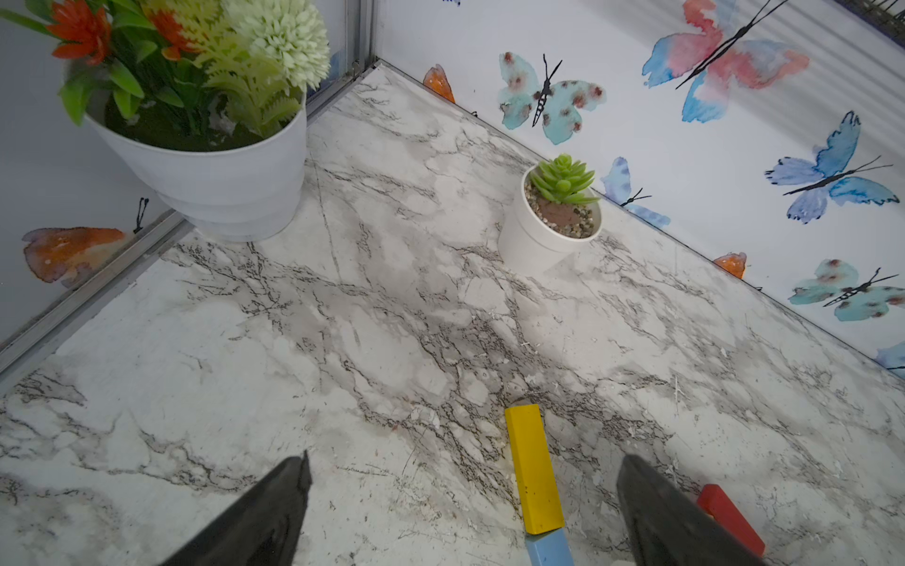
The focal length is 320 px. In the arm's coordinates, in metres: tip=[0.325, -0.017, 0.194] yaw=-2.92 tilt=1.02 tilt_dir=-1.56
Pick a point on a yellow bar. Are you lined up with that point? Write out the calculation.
Yellow bar: at (534, 470)
Going straight down, the gripper lands at: (380, 476)
Error right in the image ~ 0.126 m
Error up in the image ~ 0.004 m
Image right, in the arm's axes = (cos(yaw), sin(yaw)) = (cos(-2.92), sin(-2.92)) = (-0.976, -0.220)
Image up, in the arm's axes = (-sin(yaw), cos(yaw)) = (0.220, -0.976)
Move = error right * image right + error up * image up = 0.126 * (-0.976, -0.220) + 0.004 * (0.220, -0.976) = (-0.122, -0.032) m
Target = tip + move = (0.325, -0.017) + (-0.122, -0.032) = (0.203, -0.049) m
Distance to move = sqrt((-0.122)**2 + (-0.032)**2) = 0.126 m
Lined up (within 0.02 m)? 0.126 >= 0.02, so no
